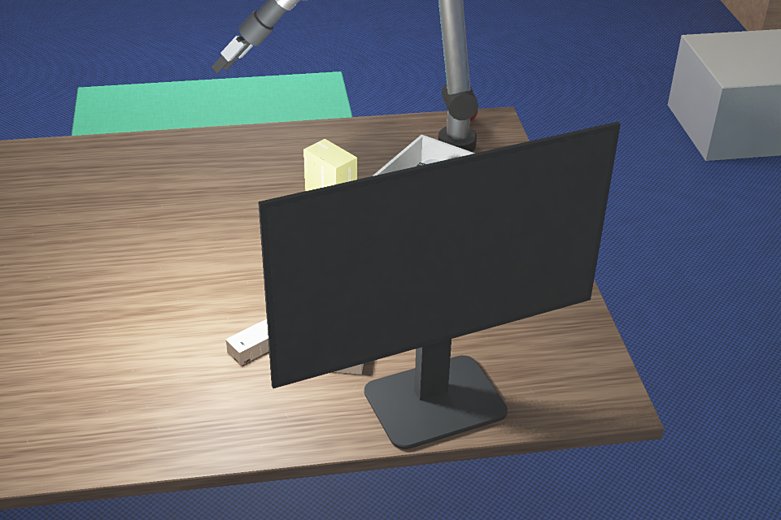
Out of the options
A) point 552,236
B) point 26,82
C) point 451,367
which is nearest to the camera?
point 552,236

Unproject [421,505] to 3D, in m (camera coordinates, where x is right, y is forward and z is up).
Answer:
(0.077, 2.783, -0.622)

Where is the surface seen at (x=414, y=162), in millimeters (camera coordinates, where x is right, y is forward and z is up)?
(55, 2512, 224)

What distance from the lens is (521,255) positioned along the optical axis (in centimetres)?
181.0

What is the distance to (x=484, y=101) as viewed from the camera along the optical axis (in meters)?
4.362

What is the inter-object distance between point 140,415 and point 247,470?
0.232m

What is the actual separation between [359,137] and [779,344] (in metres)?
1.493

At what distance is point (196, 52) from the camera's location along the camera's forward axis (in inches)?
182.68

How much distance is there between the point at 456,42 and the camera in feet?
7.900

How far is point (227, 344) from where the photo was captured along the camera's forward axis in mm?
2025

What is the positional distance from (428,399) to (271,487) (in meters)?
1.010

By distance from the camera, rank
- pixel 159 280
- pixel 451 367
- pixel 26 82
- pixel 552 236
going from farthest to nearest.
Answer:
1. pixel 26 82
2. pixel 159 280
3. pixel 451 367
4. pixel 552 236

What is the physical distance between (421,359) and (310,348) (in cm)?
22.8

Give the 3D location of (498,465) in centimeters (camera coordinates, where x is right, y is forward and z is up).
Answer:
(28.3, 289.1, -54.0)

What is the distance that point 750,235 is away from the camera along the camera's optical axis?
145.57 inches

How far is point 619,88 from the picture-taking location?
445.6 cm

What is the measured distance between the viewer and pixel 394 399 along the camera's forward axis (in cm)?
194.3

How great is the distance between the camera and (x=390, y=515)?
9.045 feet

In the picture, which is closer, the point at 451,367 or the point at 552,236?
the point at 552,236

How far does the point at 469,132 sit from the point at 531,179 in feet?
2.883

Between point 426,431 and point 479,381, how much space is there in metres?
0.156

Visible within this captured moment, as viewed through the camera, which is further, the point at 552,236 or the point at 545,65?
the point at 545,65

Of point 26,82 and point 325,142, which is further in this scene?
point 26,82
